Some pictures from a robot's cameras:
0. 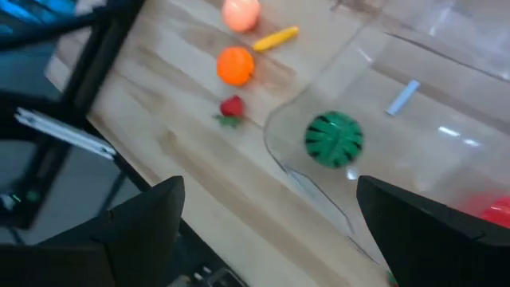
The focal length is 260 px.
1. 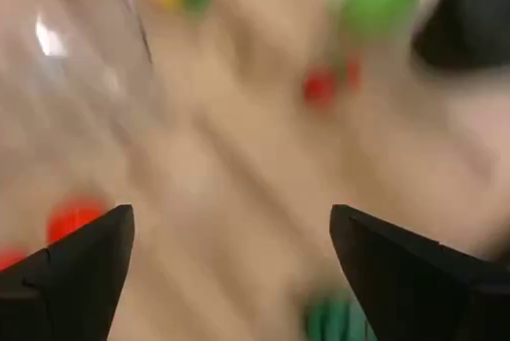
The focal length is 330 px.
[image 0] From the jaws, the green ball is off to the right as seen in the photo.
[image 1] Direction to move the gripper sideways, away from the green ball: left.
